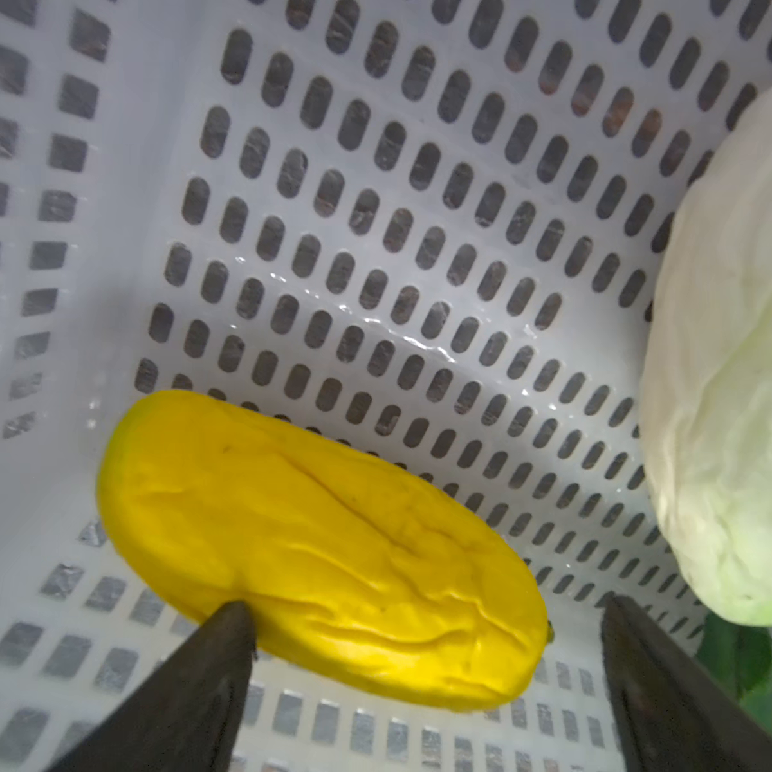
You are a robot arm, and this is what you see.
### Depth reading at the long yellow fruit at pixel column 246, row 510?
91 mm

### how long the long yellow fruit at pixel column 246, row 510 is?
107 mm

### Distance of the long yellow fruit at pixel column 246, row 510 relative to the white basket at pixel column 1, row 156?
77 mm

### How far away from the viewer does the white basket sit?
81 mm

